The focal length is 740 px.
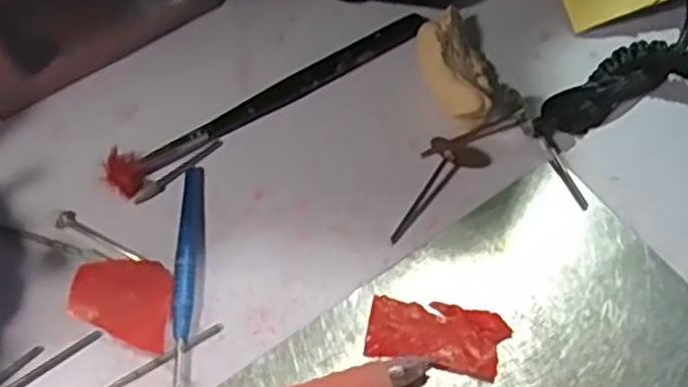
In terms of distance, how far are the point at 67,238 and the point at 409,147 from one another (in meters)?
0.138

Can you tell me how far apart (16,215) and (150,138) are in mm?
59

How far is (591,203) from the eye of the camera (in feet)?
0.944

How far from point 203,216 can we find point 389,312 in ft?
0.262

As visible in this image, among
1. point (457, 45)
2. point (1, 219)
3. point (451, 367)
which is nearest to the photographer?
point (451, 367)

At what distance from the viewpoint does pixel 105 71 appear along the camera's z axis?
0.316 metres

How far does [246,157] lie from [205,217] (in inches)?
1.19

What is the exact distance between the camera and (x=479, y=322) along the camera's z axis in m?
0.258

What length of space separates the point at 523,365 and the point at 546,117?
0.337ft

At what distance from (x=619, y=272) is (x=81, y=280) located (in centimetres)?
19.7

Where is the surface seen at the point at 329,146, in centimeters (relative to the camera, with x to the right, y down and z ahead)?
(-0.6, -1.9, 30.3)

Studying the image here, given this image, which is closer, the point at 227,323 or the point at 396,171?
the point at 227,323

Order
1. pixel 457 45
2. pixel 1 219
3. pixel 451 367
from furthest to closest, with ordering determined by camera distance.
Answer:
pixel 457 45
pixel 1 219
pixel 451 367

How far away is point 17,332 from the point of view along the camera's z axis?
25.8cm

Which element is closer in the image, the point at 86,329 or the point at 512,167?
the point at 86,329

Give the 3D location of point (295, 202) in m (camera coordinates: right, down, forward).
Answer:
(-0.019, 0.004, 0.288)

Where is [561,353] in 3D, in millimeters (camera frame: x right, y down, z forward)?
(76, 56, 256)

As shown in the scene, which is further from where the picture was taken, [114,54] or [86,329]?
[114,54]

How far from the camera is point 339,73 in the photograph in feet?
1.028

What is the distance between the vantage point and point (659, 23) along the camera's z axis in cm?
33.6

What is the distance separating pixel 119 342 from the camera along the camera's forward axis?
0.841 ft

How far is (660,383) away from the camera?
254 mm

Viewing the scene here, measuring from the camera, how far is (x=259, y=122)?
302 millimetres
